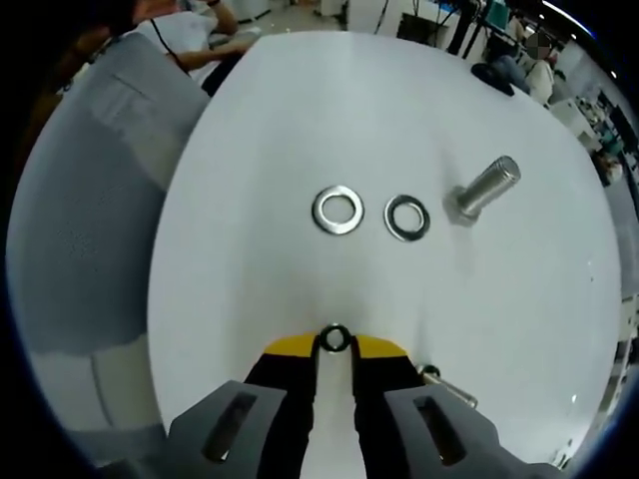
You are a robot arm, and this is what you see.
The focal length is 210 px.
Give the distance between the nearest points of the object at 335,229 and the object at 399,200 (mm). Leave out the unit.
14
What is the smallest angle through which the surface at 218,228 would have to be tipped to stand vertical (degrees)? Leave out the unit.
90
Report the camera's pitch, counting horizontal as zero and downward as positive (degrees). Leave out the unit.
73
